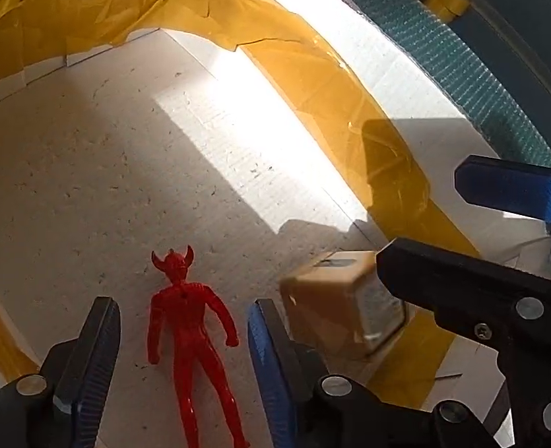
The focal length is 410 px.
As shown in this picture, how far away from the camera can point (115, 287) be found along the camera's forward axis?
0.686ft

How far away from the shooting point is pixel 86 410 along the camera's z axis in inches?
2.89

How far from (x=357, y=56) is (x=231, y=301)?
0.156 m

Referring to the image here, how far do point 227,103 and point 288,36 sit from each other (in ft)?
0.258

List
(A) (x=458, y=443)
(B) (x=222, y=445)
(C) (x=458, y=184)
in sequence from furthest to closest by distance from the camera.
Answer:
(B) (x=222, y=445), (C) (x=458, y=184), (A) (x=458, y=443)

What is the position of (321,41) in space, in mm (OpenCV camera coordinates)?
(30, -104, 219)

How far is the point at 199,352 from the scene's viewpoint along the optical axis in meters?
0.207

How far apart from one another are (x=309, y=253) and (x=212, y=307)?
7.7 centimetres

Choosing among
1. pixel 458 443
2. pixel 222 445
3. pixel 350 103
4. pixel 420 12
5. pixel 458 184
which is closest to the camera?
pixel 458 443

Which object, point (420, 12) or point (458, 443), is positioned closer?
point (458, 443)

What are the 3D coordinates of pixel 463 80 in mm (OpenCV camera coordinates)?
(253, -177, 465)

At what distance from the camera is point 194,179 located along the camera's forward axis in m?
0.256

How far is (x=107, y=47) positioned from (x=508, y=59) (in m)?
1.309

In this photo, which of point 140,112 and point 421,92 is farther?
point 140,112

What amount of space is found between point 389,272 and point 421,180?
5.25 inches

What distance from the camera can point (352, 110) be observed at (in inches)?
9.24

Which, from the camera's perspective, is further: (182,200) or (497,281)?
(182,200)

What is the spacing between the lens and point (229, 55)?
0.909 feet

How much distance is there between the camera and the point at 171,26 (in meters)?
0.288

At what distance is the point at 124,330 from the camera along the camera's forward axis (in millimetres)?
202

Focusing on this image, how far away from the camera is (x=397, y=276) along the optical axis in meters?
0.112

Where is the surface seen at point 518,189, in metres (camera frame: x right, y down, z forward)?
(0.088, -0.011, 0.127)

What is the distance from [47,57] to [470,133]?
26.8 cm
